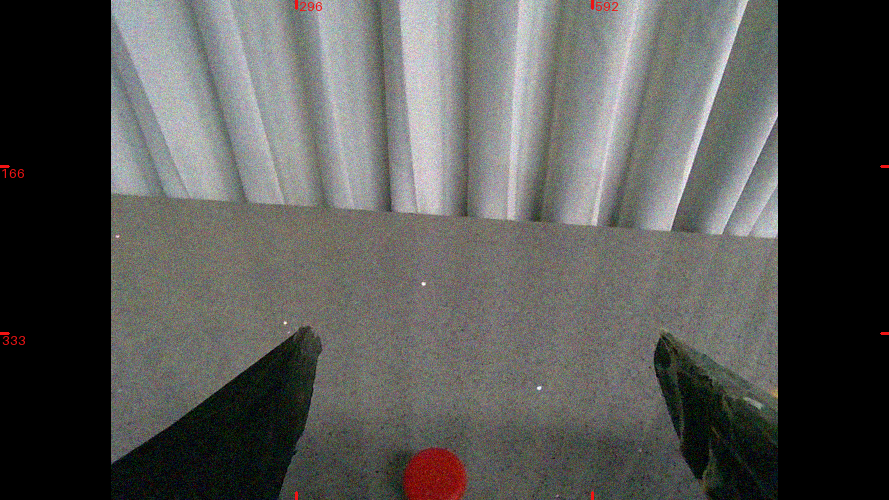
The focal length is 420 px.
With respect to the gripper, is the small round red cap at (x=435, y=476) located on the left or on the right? left
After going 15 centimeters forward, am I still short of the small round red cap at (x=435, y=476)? Nope.
